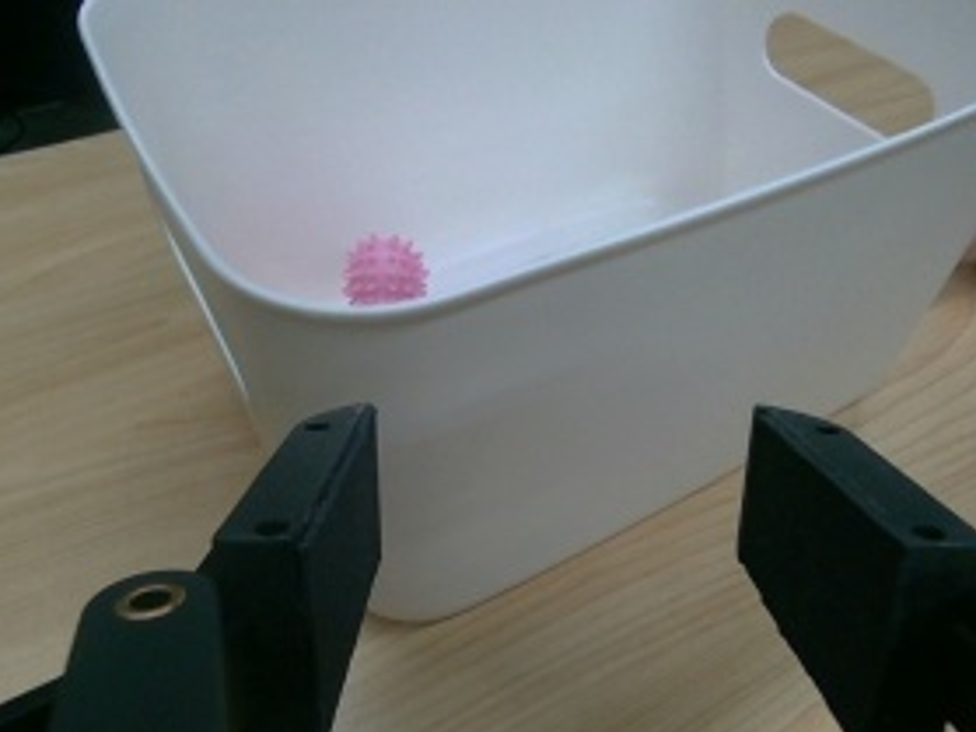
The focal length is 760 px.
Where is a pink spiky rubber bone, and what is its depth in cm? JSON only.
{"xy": [383, 264], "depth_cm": 28.1}
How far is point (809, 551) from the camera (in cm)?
8.7
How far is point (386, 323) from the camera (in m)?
0.136
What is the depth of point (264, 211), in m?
0.296
